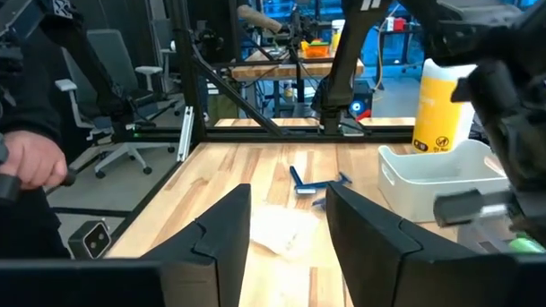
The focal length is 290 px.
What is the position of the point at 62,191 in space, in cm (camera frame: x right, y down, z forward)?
(-156.7, 28.7, 212.5)

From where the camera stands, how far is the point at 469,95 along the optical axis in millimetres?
286

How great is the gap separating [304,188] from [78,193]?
215.0cm

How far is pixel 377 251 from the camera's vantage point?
2.76 inches

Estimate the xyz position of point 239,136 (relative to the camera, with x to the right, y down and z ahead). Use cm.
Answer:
(-9.2, -4.7, 80.4)

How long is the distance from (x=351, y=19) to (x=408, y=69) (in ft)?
13.86

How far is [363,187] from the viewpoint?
578mm

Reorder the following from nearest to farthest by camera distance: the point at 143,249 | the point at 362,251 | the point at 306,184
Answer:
the point at 362,251 < the point at 143,249 < the point at 306,184

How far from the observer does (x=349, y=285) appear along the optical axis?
8.8cm

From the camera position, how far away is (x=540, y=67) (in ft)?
0.73

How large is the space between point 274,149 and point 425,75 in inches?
14.75

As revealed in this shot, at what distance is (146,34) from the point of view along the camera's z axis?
3.04 m

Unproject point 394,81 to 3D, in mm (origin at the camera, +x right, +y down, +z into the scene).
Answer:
(1774, -1059, 4278)

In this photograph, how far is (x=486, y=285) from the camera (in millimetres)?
41

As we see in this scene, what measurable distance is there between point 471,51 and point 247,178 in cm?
45.9

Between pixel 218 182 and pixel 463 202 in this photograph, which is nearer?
pixel 463 202

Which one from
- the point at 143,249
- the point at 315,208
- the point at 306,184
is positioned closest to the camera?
the point at 143,249

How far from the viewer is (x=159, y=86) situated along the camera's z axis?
265.2 cm

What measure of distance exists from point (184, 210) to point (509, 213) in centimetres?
47.1

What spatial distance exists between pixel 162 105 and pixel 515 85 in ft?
10.07

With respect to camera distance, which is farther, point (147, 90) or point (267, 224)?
point (147, 90)

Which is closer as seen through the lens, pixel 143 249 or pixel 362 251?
pixel 362 251

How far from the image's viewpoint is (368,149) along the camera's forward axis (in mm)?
720
